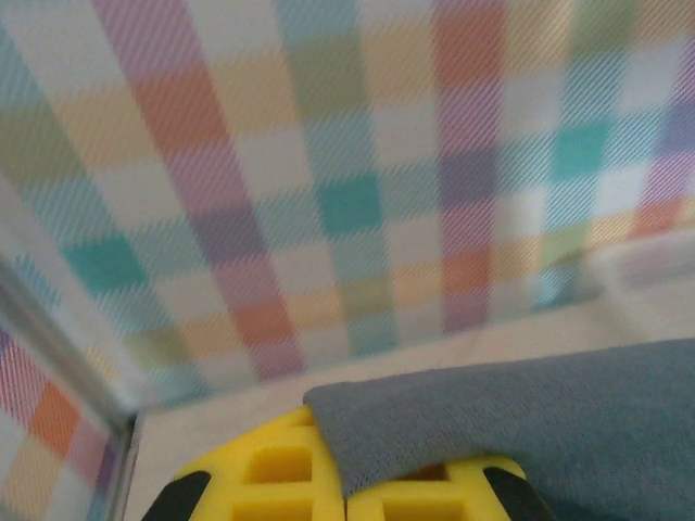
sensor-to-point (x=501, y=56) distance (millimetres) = 522
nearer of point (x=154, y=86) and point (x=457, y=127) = point (x=154, y=86)
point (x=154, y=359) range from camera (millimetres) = 700
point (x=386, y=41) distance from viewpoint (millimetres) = 488
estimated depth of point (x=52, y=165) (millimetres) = 496
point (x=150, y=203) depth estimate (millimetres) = 546
